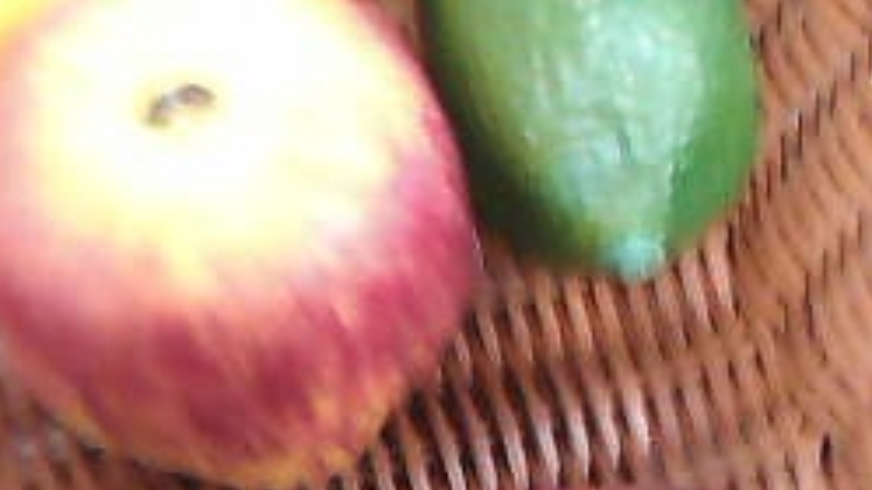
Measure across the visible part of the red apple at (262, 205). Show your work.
Actual span ≈ 6.6 cm
Edges: (3, 335), (441, 116)
Span in the image = √((441 - 3)² + (335 - 116)²) = 490 px
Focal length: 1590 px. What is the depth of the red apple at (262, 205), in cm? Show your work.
Depth = focal length × actual span / span in the image = 1590 × 6.6 / 490 = 21.4 cm
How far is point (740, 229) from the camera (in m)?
0.273
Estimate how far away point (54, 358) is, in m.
0.210
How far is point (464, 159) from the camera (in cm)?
24.4
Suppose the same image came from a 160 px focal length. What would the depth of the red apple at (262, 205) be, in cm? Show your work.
Depth = focal length × actual span / span in the image = 160 × 6.6 / 490 = 2.2 cm
